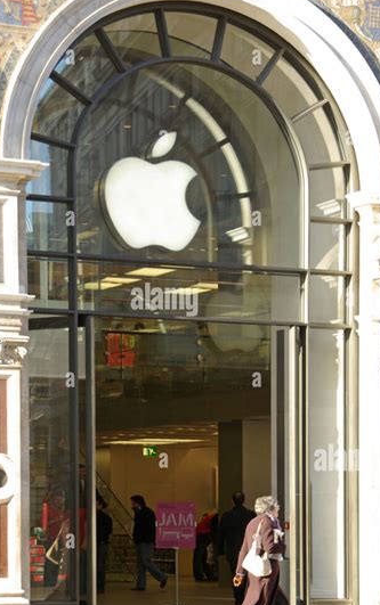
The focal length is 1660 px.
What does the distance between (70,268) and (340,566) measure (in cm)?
518

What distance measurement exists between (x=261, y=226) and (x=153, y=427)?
334 inches

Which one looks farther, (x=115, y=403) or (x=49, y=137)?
(x=115, y=403)

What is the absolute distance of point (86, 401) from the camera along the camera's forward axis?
19951 mm

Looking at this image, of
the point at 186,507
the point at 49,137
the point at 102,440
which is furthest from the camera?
the point at 102,440

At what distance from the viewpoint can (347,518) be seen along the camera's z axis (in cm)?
2104

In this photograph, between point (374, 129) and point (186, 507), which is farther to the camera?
point (186, 507)

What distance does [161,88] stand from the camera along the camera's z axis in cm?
2092

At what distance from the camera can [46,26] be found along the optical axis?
19.6 m

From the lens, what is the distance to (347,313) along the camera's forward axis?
21.3 metres

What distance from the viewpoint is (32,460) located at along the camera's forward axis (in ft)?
64.1

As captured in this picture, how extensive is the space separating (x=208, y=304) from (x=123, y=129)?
2460mm

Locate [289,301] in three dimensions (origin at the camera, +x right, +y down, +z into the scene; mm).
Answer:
(1277, -14, 21338)

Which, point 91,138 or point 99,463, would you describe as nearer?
point 91,138

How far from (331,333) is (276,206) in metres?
1.78

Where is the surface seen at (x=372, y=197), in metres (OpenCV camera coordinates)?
(2.31, -1.33, 21.05)

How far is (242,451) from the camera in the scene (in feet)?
89.2

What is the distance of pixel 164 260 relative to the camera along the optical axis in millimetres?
20665

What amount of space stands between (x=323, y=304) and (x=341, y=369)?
0.87 meters

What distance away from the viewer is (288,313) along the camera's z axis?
69.9ft

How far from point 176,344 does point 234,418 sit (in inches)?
170

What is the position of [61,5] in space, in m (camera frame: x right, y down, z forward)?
(-1.53, -3.54, 19.72)

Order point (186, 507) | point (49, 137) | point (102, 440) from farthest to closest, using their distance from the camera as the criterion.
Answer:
1. point (102, 440)
2. point (186, 507)
3. point (49, 137)
